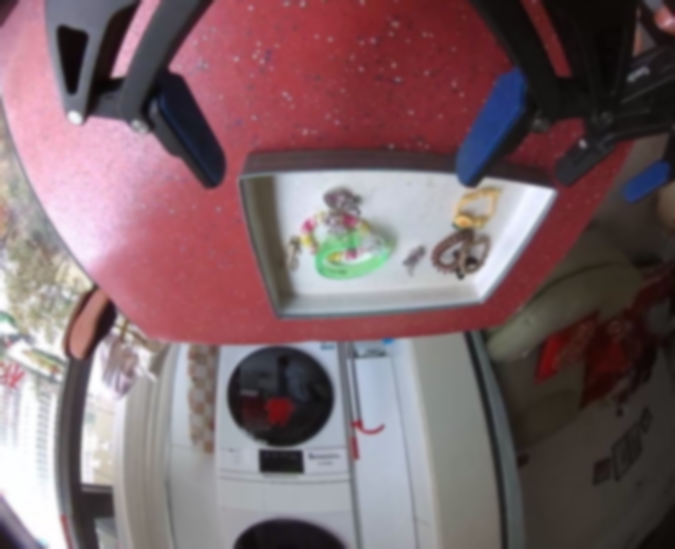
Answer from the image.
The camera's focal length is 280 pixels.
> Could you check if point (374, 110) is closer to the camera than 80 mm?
no
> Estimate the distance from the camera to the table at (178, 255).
~288 mm
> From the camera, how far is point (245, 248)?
~290 mm
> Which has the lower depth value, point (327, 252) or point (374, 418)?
point (327, 252)
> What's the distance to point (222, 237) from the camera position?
~273 mm
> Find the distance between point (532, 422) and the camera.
~1123 mm
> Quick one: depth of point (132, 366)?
~679 mm
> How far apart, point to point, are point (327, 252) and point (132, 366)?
~851 mm
